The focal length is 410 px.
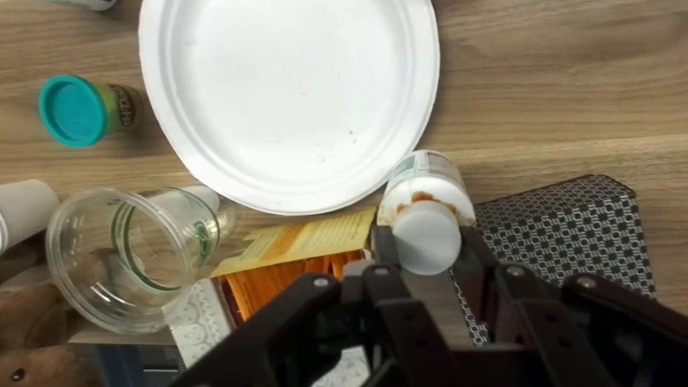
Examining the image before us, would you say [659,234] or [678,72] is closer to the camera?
[678,72]

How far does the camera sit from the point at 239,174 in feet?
1.09

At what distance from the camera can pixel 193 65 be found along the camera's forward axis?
323 millimetres

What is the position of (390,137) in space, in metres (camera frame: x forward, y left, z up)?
(0.298, -0.033, 0.041)

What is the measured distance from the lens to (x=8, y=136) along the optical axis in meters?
0.38

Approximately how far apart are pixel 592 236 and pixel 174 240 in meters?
0.25

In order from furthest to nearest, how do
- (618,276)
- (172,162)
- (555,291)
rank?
(172,162) > (618,276) > (555,291)

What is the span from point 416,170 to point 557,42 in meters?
0.17

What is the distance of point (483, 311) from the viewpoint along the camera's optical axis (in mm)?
137

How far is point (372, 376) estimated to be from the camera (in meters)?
0.09

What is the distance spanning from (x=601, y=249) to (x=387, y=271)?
0.18 m

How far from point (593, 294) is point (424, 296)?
23.9 cm

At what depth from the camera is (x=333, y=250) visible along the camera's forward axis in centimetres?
26.1

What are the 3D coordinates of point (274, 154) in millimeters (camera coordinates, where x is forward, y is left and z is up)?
(332, 56, 31)

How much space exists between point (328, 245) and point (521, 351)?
0.605 ft

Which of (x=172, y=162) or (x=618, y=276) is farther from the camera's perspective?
(x=172, y=162)

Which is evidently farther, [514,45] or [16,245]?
[16,245]

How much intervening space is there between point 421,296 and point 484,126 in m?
0.15

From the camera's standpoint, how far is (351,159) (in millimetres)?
318

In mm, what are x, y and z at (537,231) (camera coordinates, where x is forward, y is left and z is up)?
(249, -117, -23)

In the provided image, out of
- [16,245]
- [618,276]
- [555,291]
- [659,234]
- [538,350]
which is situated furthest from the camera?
[16,245]

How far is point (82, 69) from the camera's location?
0.35m

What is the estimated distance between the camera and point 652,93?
0.888 ft
